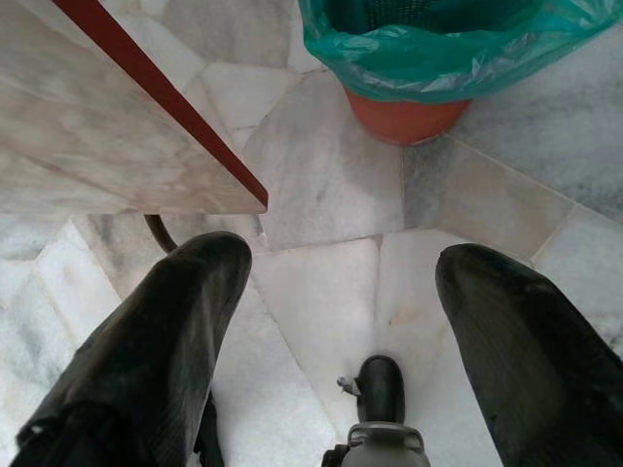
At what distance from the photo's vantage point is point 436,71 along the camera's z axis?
0.390 m

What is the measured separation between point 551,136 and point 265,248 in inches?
20.27

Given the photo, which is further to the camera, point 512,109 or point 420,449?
point 512,109

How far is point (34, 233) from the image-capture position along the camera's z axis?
0.763m

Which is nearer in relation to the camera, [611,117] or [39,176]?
[39,176]

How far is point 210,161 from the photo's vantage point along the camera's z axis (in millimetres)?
280

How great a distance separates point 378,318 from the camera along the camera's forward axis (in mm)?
631

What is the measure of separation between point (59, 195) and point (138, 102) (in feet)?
0.745

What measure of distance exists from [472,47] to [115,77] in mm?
366

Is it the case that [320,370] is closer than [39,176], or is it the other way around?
[39,176]

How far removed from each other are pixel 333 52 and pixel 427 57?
9.7 centimetres

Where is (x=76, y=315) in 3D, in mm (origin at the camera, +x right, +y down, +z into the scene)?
(-447, 164, 720)

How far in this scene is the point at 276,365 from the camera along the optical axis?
0.645m

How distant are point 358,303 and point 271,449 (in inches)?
10.87

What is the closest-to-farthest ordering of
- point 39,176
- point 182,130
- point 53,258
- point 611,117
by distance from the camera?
point 182,130, point 39,176, point 611,117, point 53,258

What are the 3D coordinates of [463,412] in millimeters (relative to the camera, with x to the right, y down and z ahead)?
(228, 281, 589)

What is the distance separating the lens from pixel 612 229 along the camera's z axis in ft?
1.979

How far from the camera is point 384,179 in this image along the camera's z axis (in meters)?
0.667

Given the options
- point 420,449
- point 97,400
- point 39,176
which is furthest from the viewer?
point 420,449

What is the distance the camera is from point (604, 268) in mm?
597

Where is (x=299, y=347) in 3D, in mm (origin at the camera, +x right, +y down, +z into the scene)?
(-25, 199, 644)

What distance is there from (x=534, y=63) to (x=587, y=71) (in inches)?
14.75

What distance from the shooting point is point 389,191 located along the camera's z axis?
0.663m
